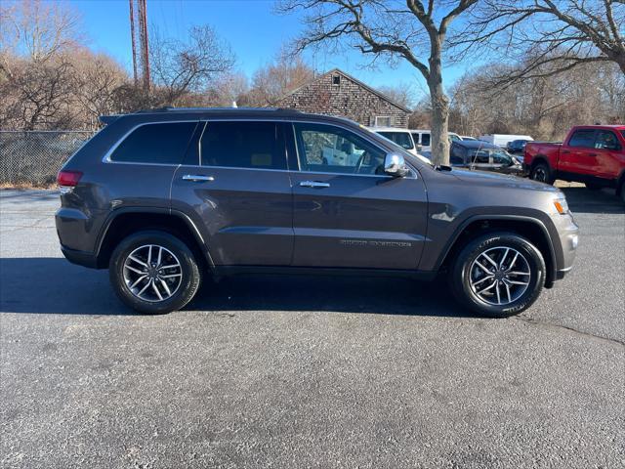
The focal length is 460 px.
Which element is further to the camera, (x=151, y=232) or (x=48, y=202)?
(x=48, y=202)

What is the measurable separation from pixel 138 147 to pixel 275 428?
9.54 feet

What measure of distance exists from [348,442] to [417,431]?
43 centimetres

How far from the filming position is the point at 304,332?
13.1 feet

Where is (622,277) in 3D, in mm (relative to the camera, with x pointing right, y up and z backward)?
(3751, -526, -5566)

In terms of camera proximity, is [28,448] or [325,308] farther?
[325,308]

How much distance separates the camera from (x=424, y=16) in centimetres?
1605

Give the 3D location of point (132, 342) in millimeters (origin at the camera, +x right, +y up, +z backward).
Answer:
(-1494, -895, -3816)

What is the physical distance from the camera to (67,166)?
4285 mm

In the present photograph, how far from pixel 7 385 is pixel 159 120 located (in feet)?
8.26

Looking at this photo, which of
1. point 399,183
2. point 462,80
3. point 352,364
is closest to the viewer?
point 352,364

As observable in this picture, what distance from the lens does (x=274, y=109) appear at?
4523mm

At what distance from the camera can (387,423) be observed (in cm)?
276

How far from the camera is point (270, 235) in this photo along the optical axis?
4211 mm

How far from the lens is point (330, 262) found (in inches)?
169

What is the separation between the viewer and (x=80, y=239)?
4.30 m

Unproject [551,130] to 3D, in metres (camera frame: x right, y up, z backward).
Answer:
(27.88, 12.14, -53.72)

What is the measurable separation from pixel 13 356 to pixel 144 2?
20.2 m

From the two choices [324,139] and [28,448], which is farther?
[324,139]

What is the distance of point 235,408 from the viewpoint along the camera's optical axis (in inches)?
115

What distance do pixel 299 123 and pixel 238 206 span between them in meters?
0.97

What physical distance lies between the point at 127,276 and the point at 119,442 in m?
1.99

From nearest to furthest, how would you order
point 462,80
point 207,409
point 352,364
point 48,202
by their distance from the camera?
point 207,409 < point 352,364 < point 48,202 < point 462,80
